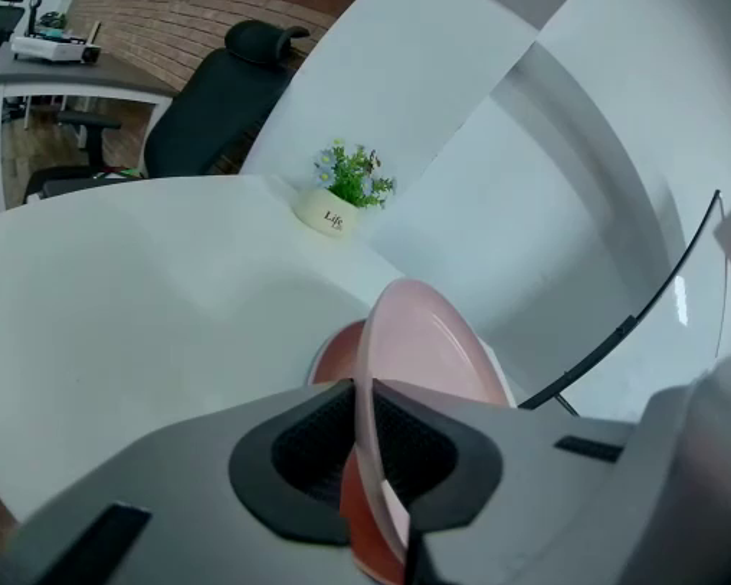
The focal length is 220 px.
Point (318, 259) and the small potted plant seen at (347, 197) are 13.4 cm apart.
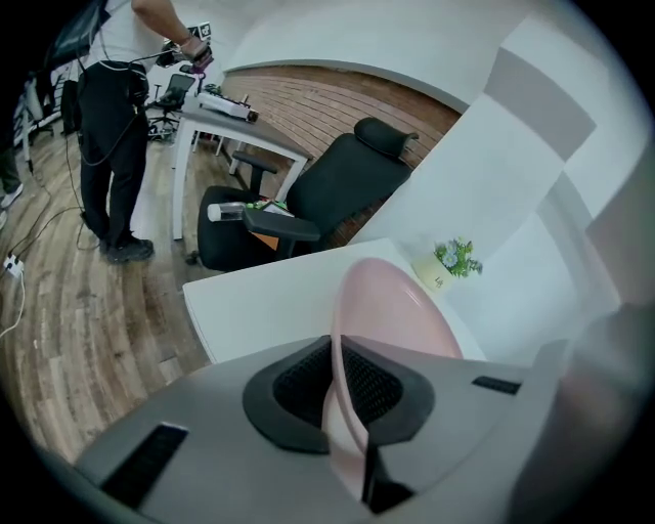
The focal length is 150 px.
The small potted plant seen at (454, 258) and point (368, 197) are 37.5 cm apart.
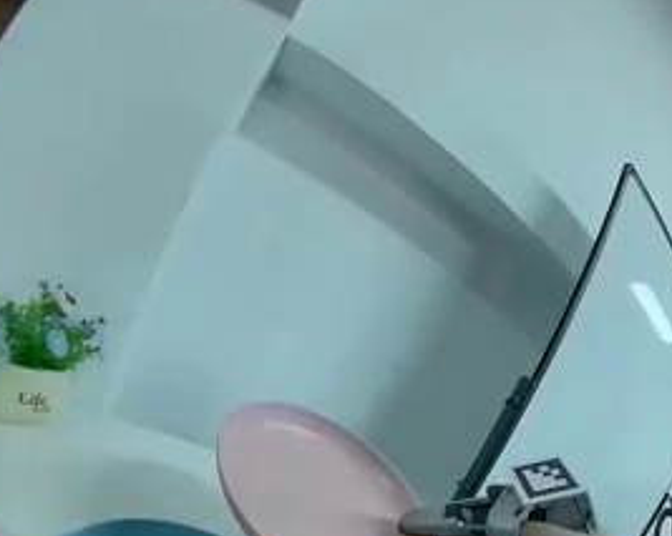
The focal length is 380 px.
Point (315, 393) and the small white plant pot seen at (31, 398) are 60.8 cm apart.
